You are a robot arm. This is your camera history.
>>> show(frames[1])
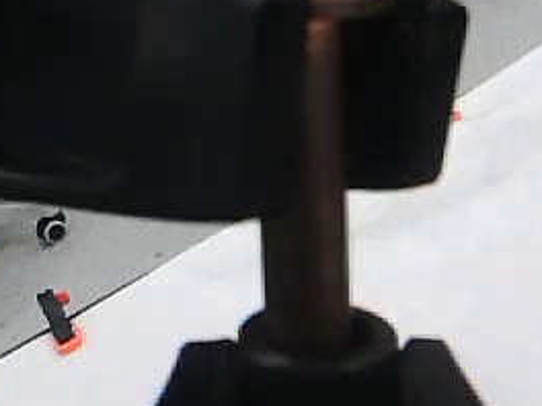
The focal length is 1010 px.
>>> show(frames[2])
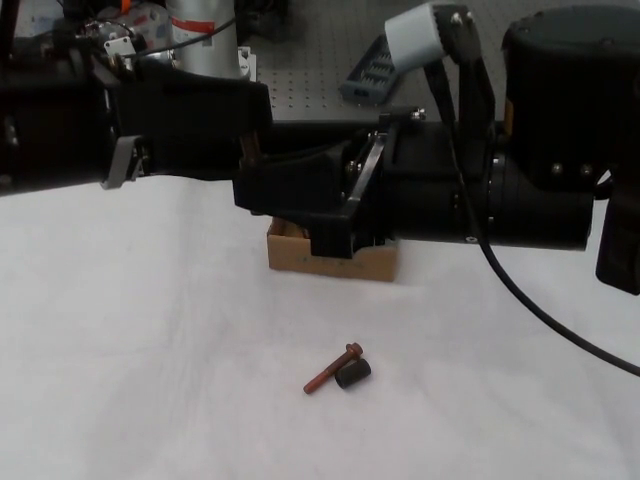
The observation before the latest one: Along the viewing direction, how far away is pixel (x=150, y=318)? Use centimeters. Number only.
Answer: 62.4
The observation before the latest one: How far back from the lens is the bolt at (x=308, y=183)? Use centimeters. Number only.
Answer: 10.0
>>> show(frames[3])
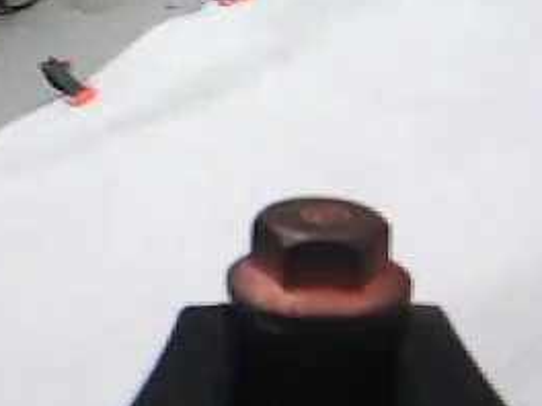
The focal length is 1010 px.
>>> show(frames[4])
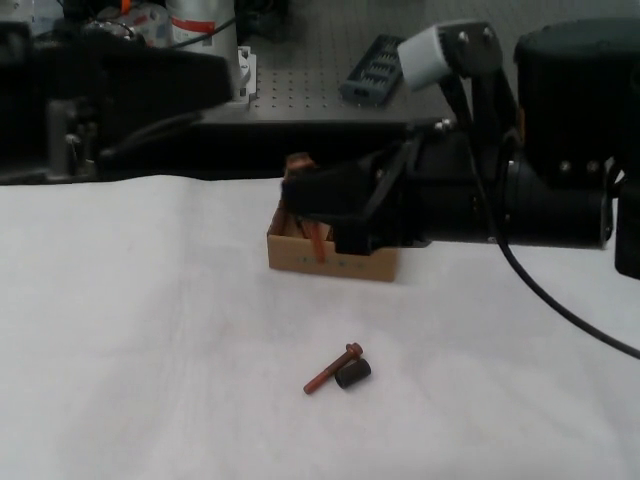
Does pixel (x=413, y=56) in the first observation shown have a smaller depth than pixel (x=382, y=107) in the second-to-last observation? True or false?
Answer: True
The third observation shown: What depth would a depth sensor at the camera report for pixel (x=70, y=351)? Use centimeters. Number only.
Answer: 49.3
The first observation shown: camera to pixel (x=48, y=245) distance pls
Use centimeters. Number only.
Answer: 200.7
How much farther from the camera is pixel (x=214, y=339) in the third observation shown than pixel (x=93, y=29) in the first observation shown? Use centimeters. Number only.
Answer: 2.7
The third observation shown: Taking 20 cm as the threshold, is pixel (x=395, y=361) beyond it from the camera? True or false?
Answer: False
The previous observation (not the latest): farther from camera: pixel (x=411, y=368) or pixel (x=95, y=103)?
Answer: pixel (x=95, y=103)
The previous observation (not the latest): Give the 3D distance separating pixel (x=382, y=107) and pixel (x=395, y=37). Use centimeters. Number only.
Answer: 6.1
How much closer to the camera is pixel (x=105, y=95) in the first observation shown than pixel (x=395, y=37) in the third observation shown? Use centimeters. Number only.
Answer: 49.1
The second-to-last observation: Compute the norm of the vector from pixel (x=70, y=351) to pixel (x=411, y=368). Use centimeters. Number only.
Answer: 40.0
